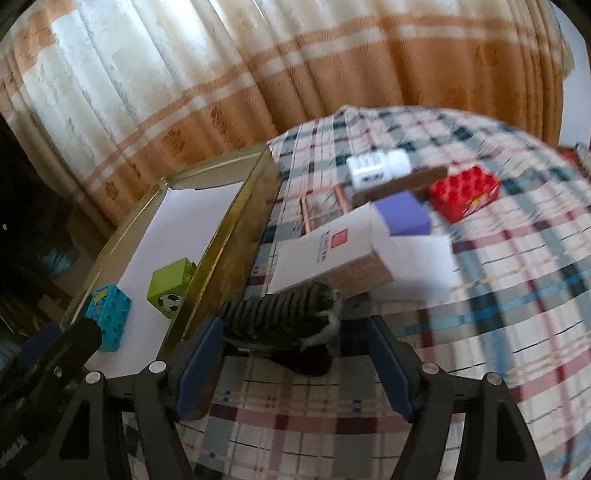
What is the distance between the surface at [368, 299] and the surface at [192, 345], measured point to point?

About 10.7 cm.

What is the distance between the surface at [435, 172] and the surface at [245, 393], measured point to point?

About 22.7 cm.

What is the distance between the surface at [386, 432] and the surface at [251, 184], measured point to point?

About 21.4 cm.

Identify the one closer to the camera: the surface at [435, 172] or the surface at [368, 299].

The surface at [368, 299].

Which is farther out, the surface at [251, 184] or the surface at [245, 393]?

The surface at [251, 184].

Checking: how far is the surface at [192, 345] from my camera right now?

About 8.4 cm.

